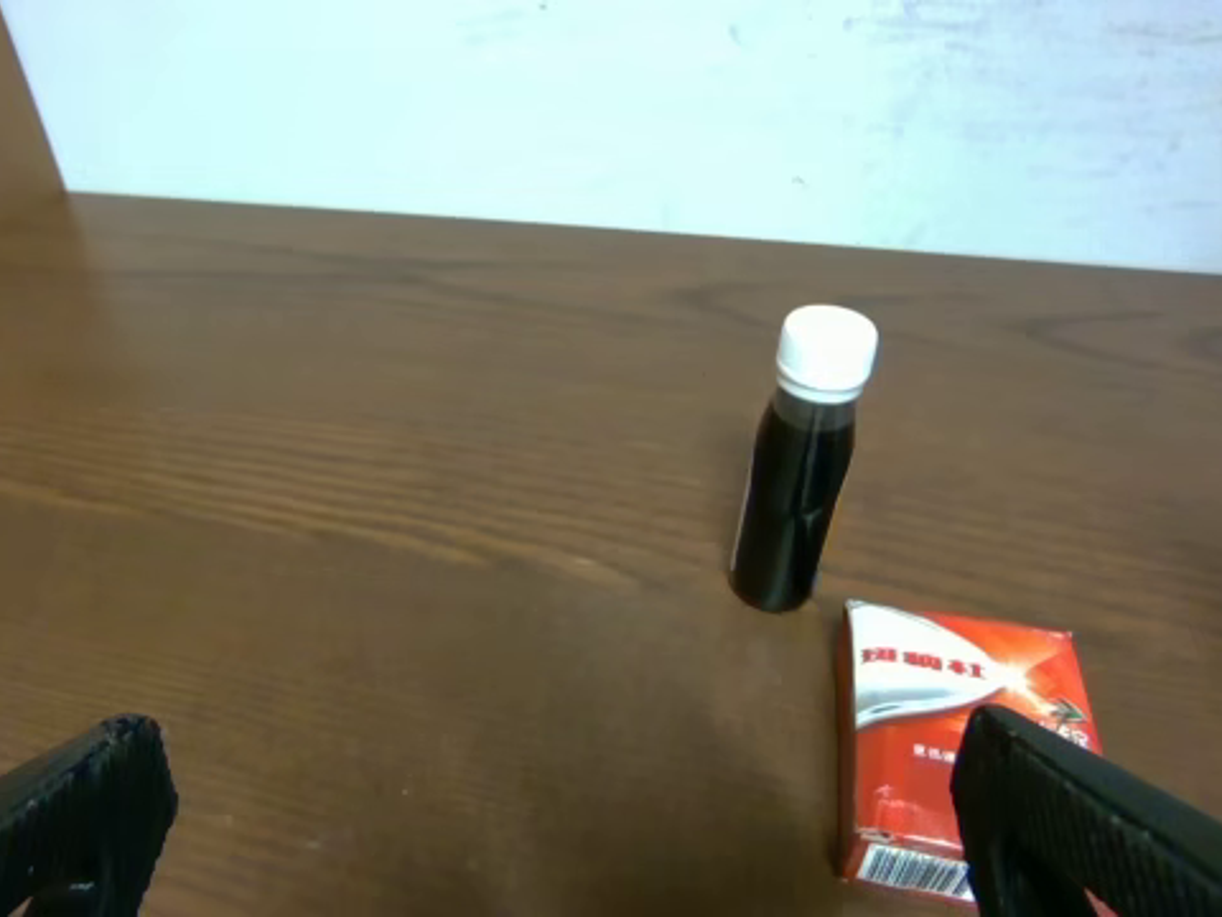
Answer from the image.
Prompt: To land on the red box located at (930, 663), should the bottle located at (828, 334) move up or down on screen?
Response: Down

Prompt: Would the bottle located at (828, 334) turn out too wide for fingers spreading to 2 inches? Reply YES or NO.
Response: NO

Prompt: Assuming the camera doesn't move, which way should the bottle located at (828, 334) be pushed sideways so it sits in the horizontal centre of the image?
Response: Left

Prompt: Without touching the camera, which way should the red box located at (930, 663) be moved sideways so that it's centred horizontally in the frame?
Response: Left

